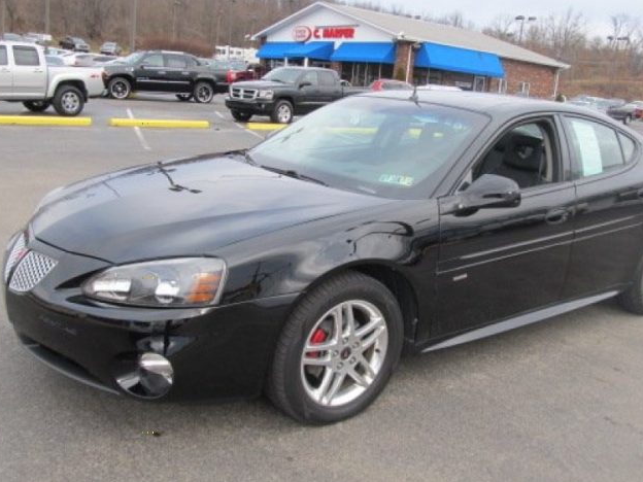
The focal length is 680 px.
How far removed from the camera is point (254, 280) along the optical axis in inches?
114

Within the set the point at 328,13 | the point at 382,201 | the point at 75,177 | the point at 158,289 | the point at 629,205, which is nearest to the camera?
the point at 158,289

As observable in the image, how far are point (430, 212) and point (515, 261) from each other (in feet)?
2.40

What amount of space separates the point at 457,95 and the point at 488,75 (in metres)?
38.9

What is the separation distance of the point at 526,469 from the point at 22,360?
2.59 metres

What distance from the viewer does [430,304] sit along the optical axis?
3526 millimetres

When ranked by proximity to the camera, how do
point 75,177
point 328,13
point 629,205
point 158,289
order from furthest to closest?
point 328,13 > point 75,177 > point 629,205 > point 158,289

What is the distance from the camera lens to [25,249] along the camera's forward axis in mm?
3269

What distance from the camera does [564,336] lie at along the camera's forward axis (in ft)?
15.2

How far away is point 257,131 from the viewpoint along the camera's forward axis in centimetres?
1879

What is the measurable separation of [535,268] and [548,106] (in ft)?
3.60

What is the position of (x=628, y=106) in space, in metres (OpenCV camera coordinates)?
(26.00, -11.41, 56.46)

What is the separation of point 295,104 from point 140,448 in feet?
60.1

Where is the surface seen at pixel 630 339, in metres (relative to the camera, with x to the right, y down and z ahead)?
(2.14, 0.68, 4.66)

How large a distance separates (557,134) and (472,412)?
193 cm

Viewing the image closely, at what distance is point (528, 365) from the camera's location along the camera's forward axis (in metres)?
4.10

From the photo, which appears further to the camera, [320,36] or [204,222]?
[320,36]

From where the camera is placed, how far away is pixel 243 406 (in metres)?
3.35

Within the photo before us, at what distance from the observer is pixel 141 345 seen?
279cm

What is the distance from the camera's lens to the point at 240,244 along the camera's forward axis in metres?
2.95

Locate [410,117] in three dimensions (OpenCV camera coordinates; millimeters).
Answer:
(558, -772, 4222)

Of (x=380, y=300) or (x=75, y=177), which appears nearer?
(x=380, y=300)

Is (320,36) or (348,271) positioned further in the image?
(320,36)
